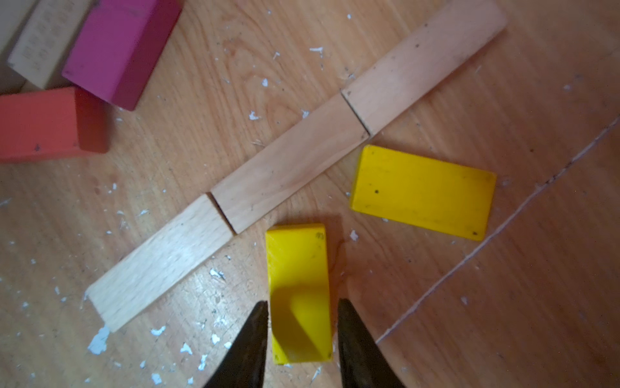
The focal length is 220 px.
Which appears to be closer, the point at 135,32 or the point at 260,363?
the point at 260,363

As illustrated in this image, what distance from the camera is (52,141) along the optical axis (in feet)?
0.357

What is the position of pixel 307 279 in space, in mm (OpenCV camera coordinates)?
(2, 37, 96)

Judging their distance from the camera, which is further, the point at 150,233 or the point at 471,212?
the point at 150,233

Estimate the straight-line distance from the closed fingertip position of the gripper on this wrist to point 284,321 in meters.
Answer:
0.010

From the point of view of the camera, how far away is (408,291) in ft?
0.366

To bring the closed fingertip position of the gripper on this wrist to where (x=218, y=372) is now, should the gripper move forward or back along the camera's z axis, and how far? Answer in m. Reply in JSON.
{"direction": "back", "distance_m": 0.035}

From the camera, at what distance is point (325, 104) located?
0.103 meters

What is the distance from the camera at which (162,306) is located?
12.0 cm

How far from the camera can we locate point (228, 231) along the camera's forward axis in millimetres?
103

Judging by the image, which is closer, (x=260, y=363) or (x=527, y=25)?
(x=260, y=363)

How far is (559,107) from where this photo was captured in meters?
0.109

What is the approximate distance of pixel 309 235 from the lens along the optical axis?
0.097m

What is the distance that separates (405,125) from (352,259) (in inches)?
2.78

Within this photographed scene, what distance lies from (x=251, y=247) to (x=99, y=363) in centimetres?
10.6

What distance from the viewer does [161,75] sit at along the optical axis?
0.121 metres

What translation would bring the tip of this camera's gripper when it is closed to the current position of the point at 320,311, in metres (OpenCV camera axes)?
(0.007, 0.000, 0.001)

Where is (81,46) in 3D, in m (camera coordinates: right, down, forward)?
(-0.113, -0.067, 0.110)

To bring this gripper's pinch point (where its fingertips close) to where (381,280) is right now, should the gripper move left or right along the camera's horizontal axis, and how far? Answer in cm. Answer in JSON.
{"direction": "right", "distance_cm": 4.0}

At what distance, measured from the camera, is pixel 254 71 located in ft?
0.387

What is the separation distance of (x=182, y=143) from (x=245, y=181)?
46mm

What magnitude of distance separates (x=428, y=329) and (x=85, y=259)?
190mm

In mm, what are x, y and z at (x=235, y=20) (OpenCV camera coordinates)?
(-37, -86, 119)

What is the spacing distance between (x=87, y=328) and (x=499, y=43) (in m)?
0.264

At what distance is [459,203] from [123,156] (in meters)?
0.174
